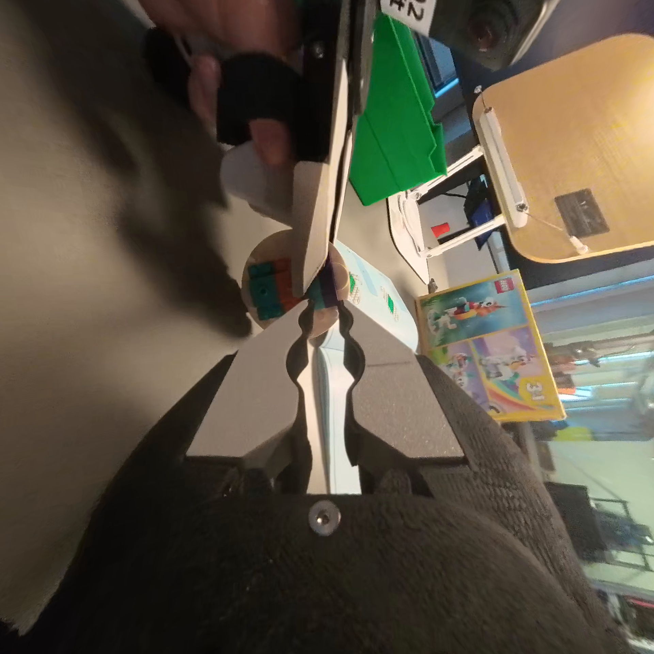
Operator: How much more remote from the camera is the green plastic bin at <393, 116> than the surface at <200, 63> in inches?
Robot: 5.8
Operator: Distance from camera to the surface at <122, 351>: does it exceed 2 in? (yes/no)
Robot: Yes
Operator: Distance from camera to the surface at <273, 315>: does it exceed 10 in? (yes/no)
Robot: No
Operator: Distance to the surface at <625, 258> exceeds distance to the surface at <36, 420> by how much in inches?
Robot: 60.1
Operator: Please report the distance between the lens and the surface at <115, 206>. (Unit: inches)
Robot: 4.8
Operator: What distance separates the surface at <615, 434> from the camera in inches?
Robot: 175.1
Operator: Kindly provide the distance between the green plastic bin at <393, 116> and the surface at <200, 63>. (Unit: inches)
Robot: 8.4
